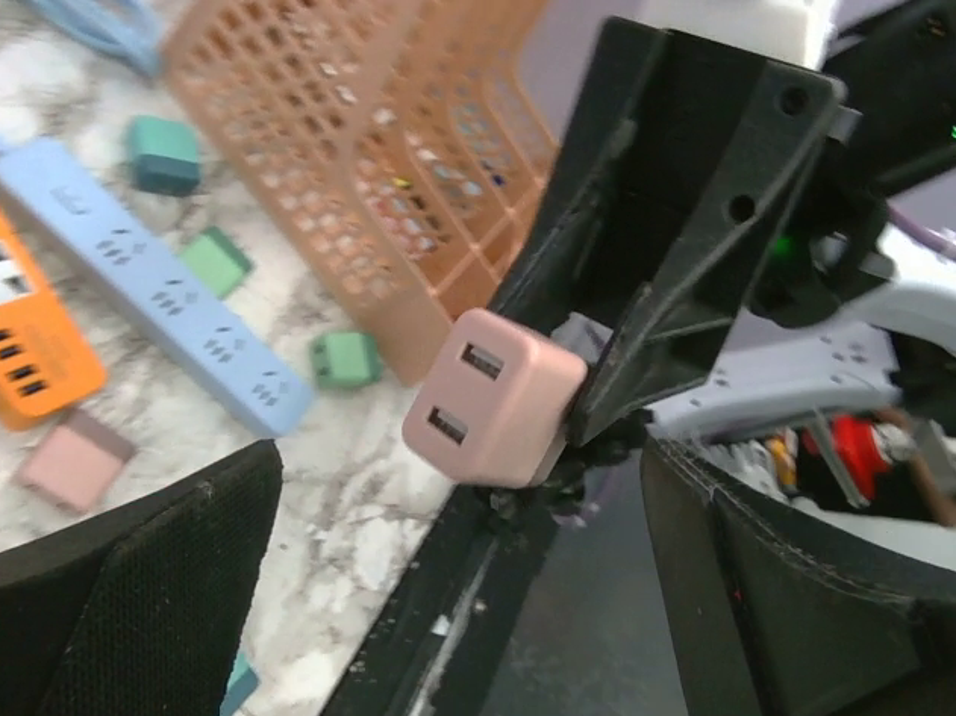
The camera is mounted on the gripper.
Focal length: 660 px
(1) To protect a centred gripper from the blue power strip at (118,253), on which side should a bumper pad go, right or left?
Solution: left
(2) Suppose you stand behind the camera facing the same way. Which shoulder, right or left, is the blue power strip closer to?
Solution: left
